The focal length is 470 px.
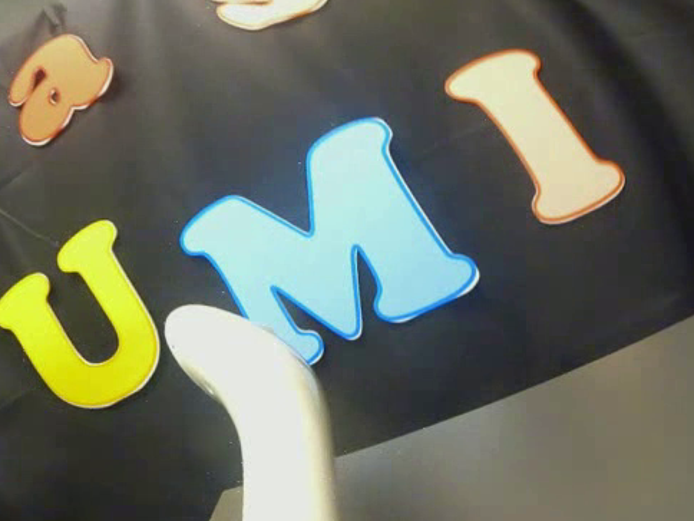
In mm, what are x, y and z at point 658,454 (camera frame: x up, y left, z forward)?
(-111, -188, 208)

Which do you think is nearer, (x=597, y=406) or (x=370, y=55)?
(x=597, y=406)

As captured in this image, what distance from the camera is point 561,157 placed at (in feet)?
1.933

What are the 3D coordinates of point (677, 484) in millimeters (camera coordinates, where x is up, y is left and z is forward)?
(-118, -186, 180)

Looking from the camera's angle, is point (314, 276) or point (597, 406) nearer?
point (597, 406)

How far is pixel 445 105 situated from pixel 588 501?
56.3 centimetres

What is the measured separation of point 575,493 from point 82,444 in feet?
2.651

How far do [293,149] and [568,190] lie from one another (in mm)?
377

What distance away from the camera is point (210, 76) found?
65.7 centimetres

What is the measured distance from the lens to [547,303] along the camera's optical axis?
0.602 metres

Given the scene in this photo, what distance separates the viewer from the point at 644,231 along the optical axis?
0.579 meters

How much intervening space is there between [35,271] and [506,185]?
764mm

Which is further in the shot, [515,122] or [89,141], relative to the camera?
[89,141]

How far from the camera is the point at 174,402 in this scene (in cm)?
67.6

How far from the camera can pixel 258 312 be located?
2.157 feet

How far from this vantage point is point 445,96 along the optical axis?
0.608 meters

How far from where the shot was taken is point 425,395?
24.64 inches
